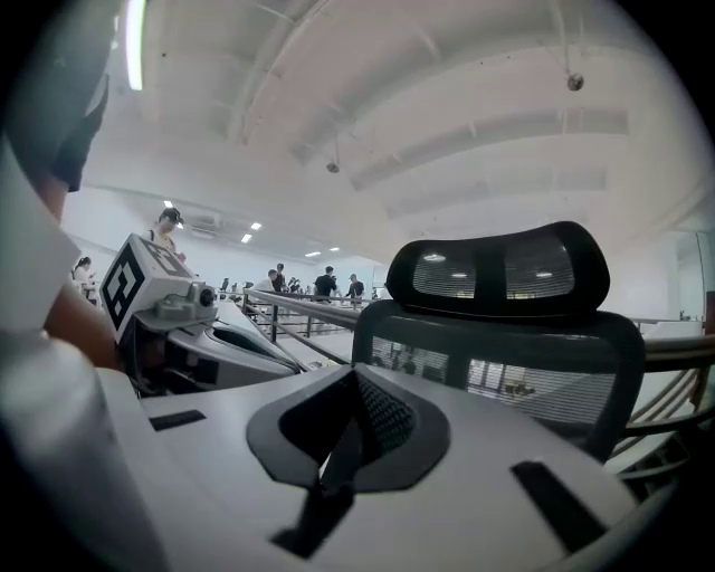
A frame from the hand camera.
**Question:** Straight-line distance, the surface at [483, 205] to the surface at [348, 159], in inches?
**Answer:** The distance is about 128.9 in.

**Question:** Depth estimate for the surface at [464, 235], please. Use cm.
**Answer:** 447.8 cm or so.

